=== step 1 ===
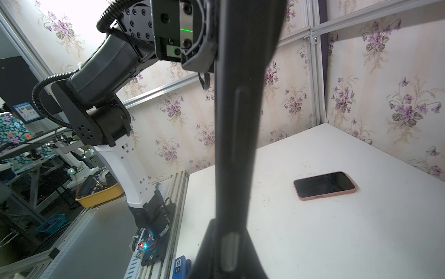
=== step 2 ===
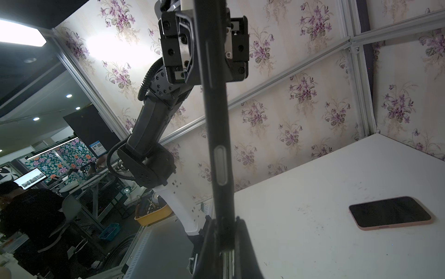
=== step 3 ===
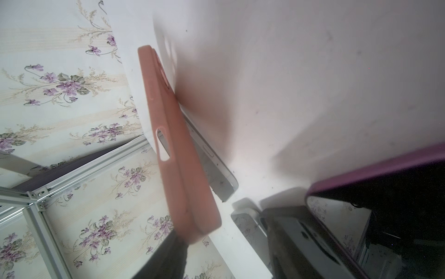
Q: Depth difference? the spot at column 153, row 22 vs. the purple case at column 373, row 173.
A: I'd say 3.7 inches.
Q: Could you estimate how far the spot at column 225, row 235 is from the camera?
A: I'd estimate 13.4 inches.
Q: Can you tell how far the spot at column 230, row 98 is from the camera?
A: Close to 4.6 inches.
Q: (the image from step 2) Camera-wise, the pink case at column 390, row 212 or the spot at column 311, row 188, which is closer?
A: The pink case at column 390, row 212.
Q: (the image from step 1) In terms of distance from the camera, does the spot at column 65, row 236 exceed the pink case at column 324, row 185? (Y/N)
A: Y
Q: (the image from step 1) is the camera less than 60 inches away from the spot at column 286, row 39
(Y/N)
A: Y
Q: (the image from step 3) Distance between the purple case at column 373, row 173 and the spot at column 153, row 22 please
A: My estimate is 7.8 inches.
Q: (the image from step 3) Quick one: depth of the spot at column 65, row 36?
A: Maybe 11.1 inches.
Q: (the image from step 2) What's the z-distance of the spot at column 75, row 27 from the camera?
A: It's roughly 24.0 inches from the lens.
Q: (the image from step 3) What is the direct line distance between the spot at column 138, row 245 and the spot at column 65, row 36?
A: Around 23.4 inches.
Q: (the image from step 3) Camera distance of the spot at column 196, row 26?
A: Roughly 4.2 inches from the viewpoint.
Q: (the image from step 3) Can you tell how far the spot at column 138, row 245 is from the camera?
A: Depth: 22.0 inches.
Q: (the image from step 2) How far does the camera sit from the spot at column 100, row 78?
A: The camera is 26.5 inches from the spot at column 100, row 78.
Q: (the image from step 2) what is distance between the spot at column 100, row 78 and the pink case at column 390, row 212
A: Approximately 43.3 inches.
